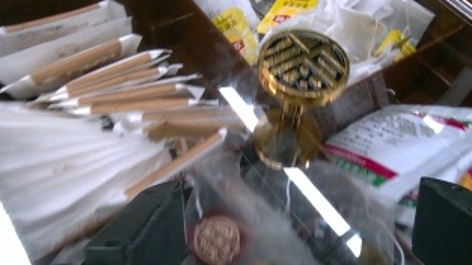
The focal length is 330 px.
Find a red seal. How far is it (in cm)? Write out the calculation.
Location: (214, 240)
Edges: (200, 261), (234, 222)
Span in pixels = √((234 - 200)² + (261 - 222)²) = 52 px
Physical span ≈ 1.7 cm
Distance from the camera = focal length × physical span / span in pixels = 330 × 1.7 / 52 = 10.8 cm
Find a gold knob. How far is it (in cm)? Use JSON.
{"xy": [302, 65], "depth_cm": 11.4}
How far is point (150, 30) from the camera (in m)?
0.205
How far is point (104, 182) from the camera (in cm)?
12.1
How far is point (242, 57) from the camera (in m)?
0.156
